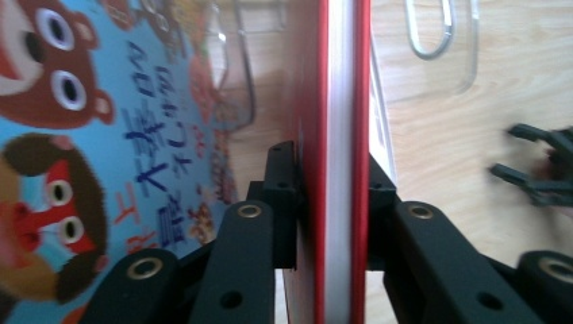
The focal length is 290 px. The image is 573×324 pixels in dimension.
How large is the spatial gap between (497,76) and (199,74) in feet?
1.408

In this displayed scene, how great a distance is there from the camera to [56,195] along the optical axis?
3.09 inches

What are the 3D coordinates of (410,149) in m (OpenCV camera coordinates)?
(0.158, -0.015, 0.370)

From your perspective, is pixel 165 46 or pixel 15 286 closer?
pixel 15 286

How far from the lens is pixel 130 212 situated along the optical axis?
110 mm

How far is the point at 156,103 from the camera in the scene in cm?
14.6

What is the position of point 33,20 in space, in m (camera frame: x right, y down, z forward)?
(-0.070, -0.039, 0.081)

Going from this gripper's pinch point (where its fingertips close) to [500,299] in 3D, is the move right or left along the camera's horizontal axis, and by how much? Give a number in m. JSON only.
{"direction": "right", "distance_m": 0.024}

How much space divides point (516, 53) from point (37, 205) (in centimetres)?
57.6

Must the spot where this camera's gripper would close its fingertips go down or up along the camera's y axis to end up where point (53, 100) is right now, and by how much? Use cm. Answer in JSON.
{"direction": "up", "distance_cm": 2.4}

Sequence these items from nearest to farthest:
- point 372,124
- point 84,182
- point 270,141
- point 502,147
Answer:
point 84,182, point 372,124, point 270,141, point 502,147

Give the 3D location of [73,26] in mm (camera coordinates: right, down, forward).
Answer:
(-70, -45, 96)

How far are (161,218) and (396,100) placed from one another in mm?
316

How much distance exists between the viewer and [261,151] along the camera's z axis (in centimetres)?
30.4

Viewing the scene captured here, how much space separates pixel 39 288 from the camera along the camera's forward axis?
0.070 metres

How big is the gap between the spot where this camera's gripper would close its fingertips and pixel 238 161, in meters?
0.193

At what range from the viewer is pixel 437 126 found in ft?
1.262

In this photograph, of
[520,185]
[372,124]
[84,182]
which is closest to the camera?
[84,182]

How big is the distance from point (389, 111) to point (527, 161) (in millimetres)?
273

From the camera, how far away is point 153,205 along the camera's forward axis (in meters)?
0.128

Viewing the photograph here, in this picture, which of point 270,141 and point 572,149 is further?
point 572,149

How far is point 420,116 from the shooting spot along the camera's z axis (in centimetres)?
37.5

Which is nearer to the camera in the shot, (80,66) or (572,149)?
(80,66)

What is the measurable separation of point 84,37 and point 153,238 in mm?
80

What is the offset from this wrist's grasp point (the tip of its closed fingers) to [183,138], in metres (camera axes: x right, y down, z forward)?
(-0.072, -0.020, 0.063)

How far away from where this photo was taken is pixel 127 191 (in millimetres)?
111
